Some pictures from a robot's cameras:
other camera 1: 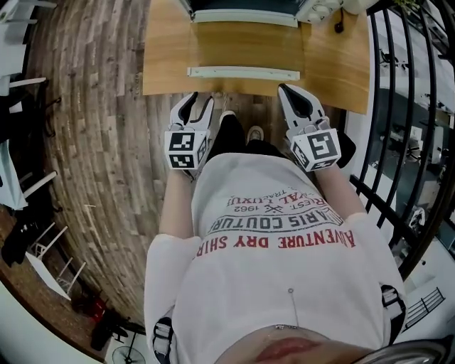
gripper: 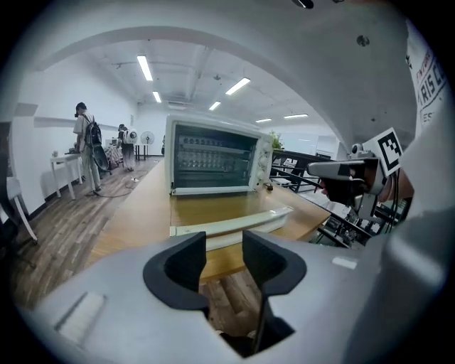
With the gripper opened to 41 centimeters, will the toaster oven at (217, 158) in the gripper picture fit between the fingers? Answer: Yes.
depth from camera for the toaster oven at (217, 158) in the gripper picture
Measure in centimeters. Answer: Around 40.1 centimeters.
